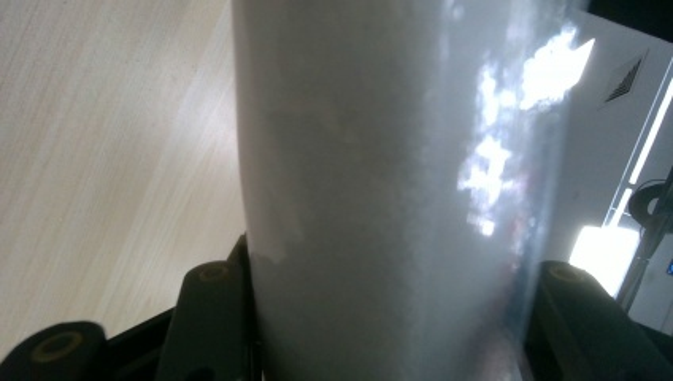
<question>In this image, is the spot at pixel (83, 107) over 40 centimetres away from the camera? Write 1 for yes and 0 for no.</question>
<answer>0</answer>
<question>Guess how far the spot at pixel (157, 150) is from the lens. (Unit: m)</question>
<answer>0.232 metres</answer>
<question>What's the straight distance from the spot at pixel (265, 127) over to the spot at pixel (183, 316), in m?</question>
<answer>0.038 metres</answer>
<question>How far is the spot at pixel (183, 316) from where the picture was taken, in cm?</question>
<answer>6.3 centimetres</answer>
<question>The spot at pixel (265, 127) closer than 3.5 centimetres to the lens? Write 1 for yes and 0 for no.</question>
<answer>0</answer>
